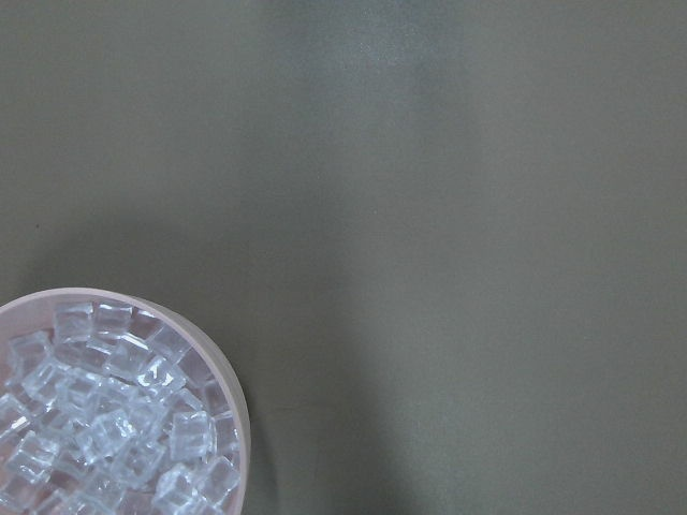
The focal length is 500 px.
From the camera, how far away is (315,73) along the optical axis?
372 millimetres

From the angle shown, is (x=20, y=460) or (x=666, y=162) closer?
(x=20, y=460)

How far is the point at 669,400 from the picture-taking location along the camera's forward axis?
353 mm

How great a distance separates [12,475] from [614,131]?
0.48m

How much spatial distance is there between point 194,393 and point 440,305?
0.594 ft

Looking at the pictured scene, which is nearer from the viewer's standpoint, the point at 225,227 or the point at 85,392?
the point at 85,392

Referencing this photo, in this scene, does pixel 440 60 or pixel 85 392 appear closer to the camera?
pixel 85 392

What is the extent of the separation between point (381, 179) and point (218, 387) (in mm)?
185

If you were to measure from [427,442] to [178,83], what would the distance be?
1.082ft

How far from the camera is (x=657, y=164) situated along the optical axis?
0.35 meters

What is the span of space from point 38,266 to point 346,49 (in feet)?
0.96

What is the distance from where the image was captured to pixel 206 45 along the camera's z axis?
378mm

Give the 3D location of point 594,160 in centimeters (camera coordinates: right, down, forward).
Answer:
(17.9, -6.9, 35.5)

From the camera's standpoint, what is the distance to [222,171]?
0.38 metres

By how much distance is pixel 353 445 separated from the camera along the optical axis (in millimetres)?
372

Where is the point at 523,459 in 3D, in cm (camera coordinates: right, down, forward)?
(13.0, 14.9, 36.2)

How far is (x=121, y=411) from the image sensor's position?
319 mm

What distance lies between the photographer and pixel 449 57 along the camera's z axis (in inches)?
14.32

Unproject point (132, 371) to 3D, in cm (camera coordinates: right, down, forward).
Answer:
(-13.8, 7.5, 32.3)

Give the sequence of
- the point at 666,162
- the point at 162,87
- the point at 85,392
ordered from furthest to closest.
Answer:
the point at 162,87
the point at 666,162
the point at 85,392

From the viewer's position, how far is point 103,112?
0.38m

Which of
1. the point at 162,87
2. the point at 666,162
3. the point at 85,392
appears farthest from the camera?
the point at 162,87

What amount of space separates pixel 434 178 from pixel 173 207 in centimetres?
19.9
